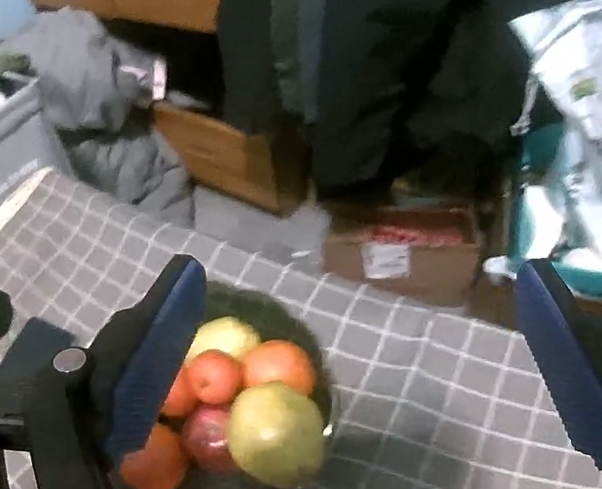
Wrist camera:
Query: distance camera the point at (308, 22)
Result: about 56.3 cm
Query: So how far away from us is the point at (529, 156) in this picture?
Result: about 63.3 cm
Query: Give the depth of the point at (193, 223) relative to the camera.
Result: about 110.0 cm
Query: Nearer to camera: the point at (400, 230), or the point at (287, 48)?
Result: the point at (287, 48)
